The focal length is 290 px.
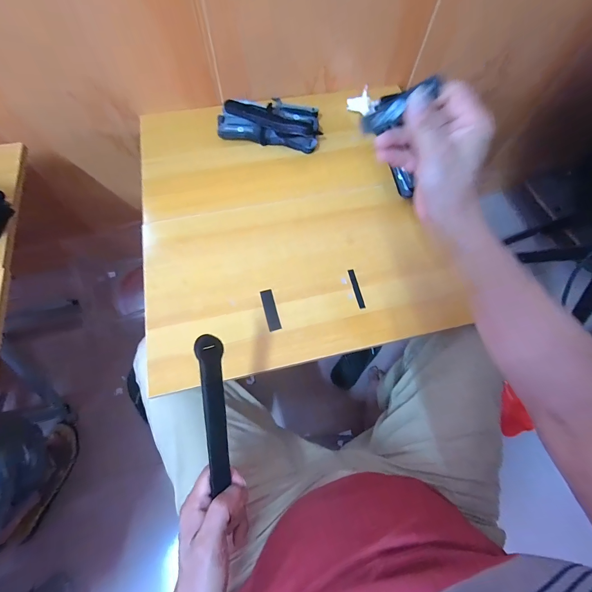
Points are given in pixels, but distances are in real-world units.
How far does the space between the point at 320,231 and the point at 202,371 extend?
323 millimetres

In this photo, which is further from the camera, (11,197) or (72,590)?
(72,590)

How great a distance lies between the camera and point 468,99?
25.2 cm

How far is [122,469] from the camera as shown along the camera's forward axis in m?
0.89

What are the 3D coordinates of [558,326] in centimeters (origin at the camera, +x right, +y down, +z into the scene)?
(25.5, 3.0, 28.2)

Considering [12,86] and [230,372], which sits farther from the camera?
[12,86]

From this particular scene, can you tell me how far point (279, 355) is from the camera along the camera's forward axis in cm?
44.0

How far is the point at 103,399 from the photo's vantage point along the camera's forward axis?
90.4cm

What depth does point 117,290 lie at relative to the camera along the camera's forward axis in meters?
0.99

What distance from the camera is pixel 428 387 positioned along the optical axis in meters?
0.47

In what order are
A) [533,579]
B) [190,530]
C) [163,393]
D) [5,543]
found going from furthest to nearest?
[5,543] > [163,393] > [190,530] > [533,579]

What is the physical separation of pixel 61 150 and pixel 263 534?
2.764 feet

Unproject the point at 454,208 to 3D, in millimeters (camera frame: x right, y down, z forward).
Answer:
(150, -83, 274)

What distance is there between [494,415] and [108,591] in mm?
1028

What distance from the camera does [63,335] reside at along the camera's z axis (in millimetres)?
844

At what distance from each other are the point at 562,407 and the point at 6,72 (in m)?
0.99

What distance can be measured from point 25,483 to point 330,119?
3.497ft

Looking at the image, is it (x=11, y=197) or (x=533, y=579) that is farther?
(x=11, y=197)

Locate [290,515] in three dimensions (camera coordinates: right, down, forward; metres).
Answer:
(-0.007, 0.275, 0.364)

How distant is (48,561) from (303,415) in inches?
26.82

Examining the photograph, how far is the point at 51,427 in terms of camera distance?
755 millimetres

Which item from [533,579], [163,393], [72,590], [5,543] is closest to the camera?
[533,579]

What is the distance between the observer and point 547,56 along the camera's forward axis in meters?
0.77
